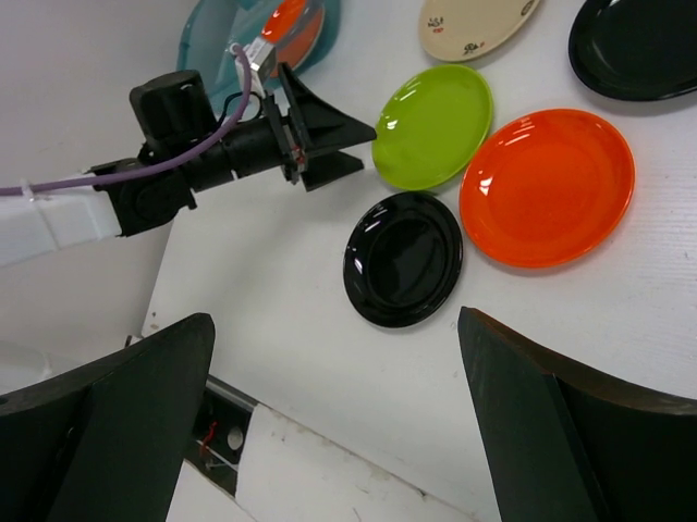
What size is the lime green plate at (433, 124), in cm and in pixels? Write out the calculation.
True size ≈ 15.0 cm
Edge pixels: (393, 185), (470, 68)
Size in the image = sqrt((470 - 393)^2 + (185 - 68)^2) = 140 px
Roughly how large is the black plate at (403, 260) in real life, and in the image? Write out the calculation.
True size ≈ 14.9 cm
Edge pixels: (403, 193), (403, 326)
Size in the image = 326 - 193 = 133 px
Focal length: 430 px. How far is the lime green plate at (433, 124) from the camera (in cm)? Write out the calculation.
Depth = focal length * true size / size in the image = 430 * 15.0 / 140 = 46.1 cm
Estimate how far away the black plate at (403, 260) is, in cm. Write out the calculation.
Depth = focal length * true size / size in the image = 430 * 14.9 / 133 = 48.2 cm
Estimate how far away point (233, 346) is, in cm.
63.5
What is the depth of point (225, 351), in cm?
64.3
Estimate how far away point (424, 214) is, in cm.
46.5
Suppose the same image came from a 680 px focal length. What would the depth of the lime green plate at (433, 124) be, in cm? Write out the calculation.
Depth = focal length * true size / size in the image = 680 * 15.0 / 140 = 72.9 cm
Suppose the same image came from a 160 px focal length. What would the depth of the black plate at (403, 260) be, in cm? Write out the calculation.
Depth = focal length * true size / size in the image = 160 * 14.9 / 133 = 17.9 cm
